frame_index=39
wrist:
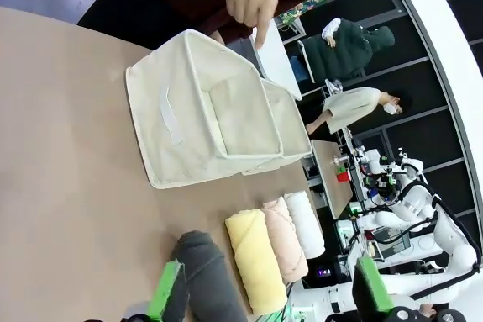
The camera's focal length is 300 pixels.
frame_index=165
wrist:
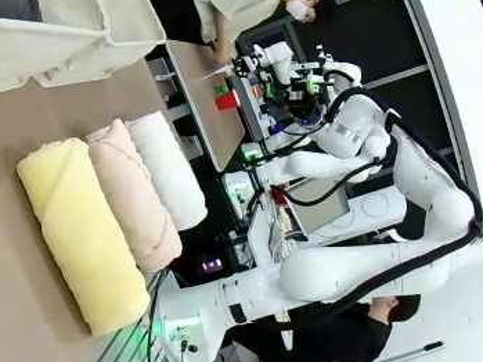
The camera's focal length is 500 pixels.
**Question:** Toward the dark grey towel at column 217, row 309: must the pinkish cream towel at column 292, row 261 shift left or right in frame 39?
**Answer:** Left

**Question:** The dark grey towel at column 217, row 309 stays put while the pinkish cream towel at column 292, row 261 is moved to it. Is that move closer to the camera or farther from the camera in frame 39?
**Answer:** Closer

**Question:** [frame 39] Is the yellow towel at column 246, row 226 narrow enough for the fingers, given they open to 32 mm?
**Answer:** Nope

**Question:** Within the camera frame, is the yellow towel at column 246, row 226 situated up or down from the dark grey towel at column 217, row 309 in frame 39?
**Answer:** Up

